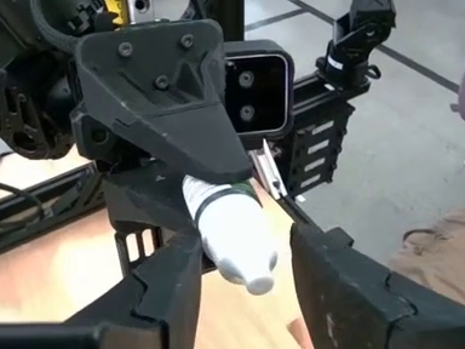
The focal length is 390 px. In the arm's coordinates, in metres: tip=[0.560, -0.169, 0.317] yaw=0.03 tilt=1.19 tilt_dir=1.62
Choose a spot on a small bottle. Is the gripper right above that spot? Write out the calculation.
Small bottle: pixel (229, 226)
Where the gripper would land: (243, 234)
Offset right in the picture ~ -0.004 m
Offset up in the picture ~ -0.011 m (as if seen from straight overhead; perspective puts the point's pixel above the landing spot)
Picture right, in the arm's axes = (cos(yaw), sin(yaw)) = (cos(0.03), sin(0.03)) = (1.000, 0.030)
Picture up, in the arm's axes = (-sin(yaw), cos(yaw)) = (-0.030, 1.000)
Move = offset right * picture right + offset up * picture up = -0.004 * (1.000, 0.030) + (-0.011) * (-0.030, 1.000) = (-0.004, -0.011) m
Goal = tip + move = (0.560, -0.169) + (-0.004, -0.011) = (0.556, -0.180) m
Distance to move = sqrt((-0.004)**2 + (-0.011)**2) = 0.012 m
Lined up (within 0.02 m)? 0.012 < 0.02, so yes
